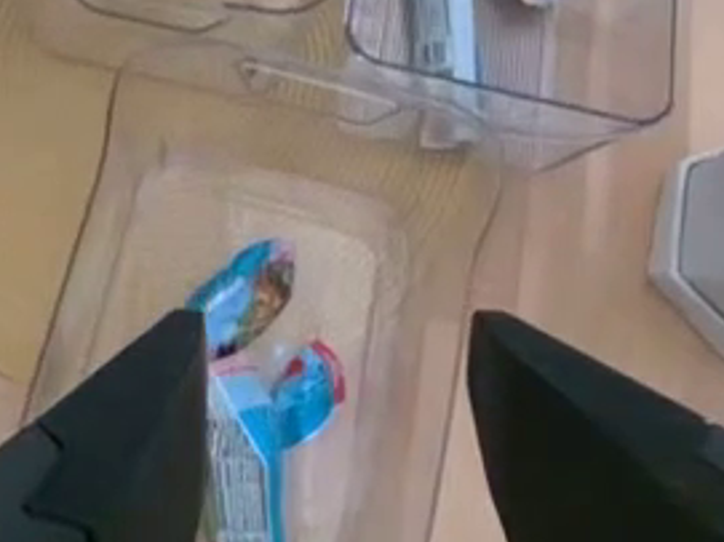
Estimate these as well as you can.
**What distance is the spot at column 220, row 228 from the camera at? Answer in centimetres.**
44.9

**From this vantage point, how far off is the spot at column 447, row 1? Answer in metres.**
0.479

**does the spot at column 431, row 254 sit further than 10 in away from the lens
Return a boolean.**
True

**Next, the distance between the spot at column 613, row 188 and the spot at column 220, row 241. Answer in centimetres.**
22.5

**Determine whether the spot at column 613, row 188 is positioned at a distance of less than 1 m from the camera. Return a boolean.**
True

